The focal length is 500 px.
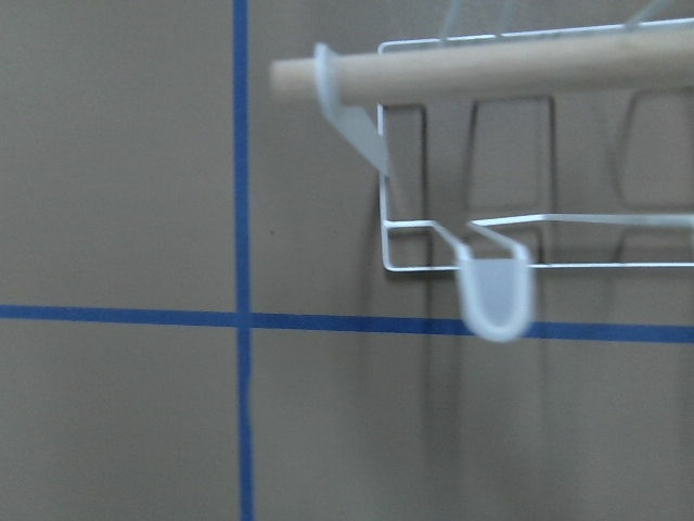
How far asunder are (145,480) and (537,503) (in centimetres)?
25.9

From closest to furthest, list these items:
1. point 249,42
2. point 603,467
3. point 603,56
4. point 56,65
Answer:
point 603,56 → point 603,467 → point 249,42 → point 56,65

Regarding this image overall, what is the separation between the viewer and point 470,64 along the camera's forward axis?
0.423ft

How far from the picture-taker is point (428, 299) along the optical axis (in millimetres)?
306

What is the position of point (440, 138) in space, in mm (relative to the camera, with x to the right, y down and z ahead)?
(55, -72, 298)

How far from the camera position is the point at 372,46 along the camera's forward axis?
304mm

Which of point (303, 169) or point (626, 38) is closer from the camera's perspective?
point (626, 38)

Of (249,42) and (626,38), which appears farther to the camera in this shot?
(249,42)

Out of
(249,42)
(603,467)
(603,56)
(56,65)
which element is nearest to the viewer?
(603,56)

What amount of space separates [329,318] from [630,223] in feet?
0.605

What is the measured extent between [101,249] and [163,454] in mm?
147

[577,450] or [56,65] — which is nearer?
[577,450]

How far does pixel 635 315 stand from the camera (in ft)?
0.937

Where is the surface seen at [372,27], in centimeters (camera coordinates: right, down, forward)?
(1.5, -14.0, 30.3)

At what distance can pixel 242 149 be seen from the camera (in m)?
0.322

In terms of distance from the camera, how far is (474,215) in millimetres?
297

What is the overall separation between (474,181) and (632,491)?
0.203m

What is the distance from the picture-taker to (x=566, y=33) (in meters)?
0.281

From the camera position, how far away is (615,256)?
285 mm

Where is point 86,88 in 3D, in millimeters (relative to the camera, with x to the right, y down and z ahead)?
(-178, -116, 340)

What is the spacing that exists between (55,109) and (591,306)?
1.216ft

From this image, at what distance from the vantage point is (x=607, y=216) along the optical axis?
0.932ft

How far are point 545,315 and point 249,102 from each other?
0.735 feet
